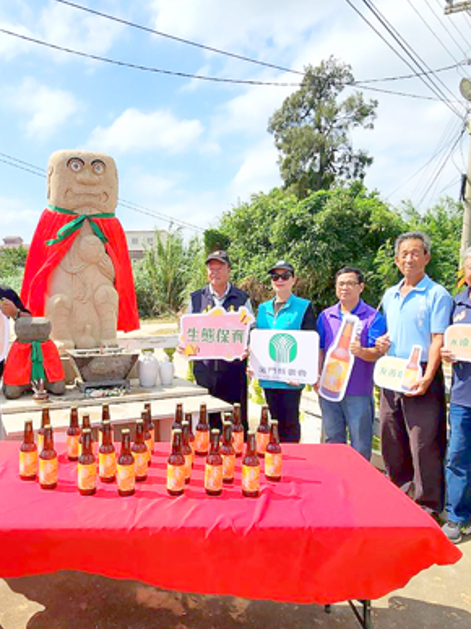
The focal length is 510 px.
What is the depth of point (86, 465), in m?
2.11
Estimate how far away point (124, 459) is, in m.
2.08
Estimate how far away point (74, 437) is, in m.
2.48
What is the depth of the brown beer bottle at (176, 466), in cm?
208.3
